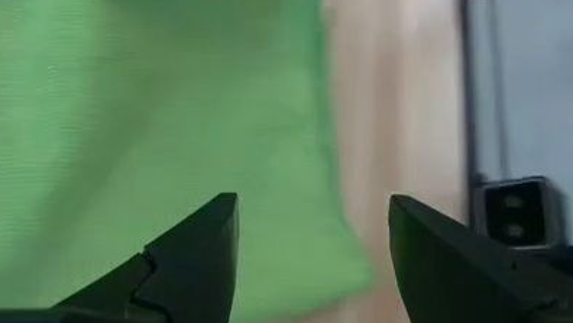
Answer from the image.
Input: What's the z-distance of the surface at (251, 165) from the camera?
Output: 212 millimeters
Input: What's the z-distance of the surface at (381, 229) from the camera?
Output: 260 millimeters
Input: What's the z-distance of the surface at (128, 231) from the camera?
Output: 171 millimeters
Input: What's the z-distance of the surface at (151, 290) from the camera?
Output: 63 millimeters
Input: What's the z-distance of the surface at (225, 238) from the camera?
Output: 88 millimeters
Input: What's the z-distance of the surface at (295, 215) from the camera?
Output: 223 millimeters
